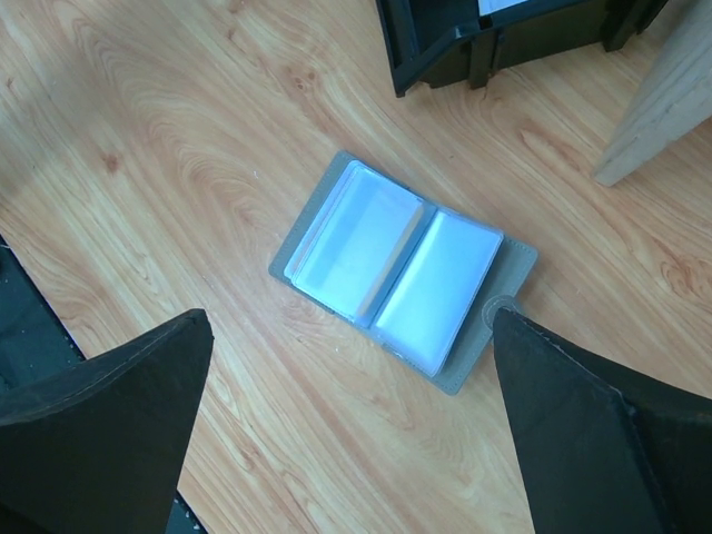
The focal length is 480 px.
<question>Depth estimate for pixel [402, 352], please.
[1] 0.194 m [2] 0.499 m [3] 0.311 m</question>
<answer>[3]</answer>
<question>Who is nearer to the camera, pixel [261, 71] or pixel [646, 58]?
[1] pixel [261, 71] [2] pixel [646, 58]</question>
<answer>[2]</answer>
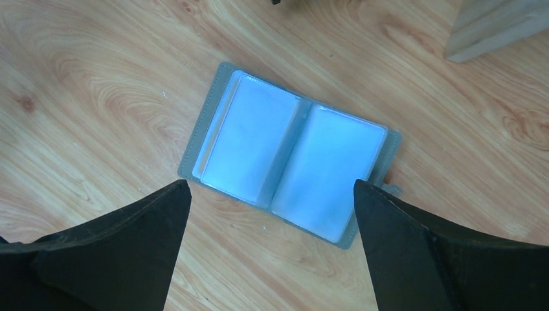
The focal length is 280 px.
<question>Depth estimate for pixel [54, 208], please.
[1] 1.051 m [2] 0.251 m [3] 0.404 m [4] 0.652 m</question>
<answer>[2]</answer>
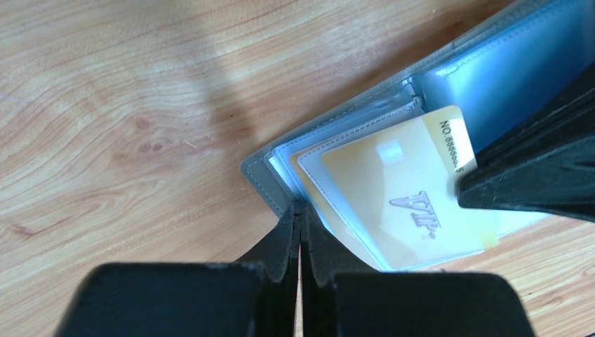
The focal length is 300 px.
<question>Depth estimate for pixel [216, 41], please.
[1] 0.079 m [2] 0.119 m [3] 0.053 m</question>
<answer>[2]</answer>
